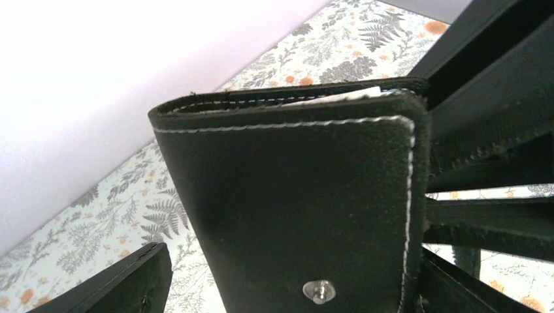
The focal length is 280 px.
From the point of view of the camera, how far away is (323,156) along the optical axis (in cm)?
6.1

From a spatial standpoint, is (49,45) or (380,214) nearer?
(380,214)

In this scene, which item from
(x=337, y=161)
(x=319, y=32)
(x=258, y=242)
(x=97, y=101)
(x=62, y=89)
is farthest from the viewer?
(x=319, y=32)

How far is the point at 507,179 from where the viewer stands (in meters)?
0.092

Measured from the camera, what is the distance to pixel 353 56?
632 mm

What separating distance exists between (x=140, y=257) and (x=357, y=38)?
69.8cm

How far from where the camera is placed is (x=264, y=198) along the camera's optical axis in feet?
0.238

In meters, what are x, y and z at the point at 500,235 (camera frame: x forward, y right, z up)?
(0.073, 0.058, -0.021)

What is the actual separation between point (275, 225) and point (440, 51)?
69 millimetres

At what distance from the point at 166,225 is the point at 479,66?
495 millimetres

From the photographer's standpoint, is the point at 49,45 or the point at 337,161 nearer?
the point at 337,161

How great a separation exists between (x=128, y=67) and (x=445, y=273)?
534 millimetres

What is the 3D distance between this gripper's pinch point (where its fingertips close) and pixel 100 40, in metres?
0.472

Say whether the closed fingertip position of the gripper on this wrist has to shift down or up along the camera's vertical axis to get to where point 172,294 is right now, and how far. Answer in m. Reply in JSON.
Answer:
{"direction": "down", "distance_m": 0.174}

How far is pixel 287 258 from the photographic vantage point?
81mm

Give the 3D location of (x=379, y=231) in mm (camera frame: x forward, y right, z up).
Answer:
(66, 24, -18)

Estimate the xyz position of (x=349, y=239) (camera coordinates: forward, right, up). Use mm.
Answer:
(70, 18, -21)

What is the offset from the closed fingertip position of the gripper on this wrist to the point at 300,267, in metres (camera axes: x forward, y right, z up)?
(-0.014, 0.005, 0.002)

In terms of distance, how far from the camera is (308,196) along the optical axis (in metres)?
0.067

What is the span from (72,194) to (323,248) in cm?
61.1

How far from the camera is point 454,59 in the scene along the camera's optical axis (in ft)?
0.247

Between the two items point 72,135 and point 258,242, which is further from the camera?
point 72,135

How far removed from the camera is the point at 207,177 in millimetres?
75

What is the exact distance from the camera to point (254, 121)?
6.4cm

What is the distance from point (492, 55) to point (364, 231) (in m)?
0.057

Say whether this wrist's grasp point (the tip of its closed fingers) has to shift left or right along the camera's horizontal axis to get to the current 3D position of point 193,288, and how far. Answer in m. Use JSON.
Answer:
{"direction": "left", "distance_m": 0.128}

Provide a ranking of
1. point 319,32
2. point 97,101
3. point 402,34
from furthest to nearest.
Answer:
point 319,32 > point 402,34 > point 97,101
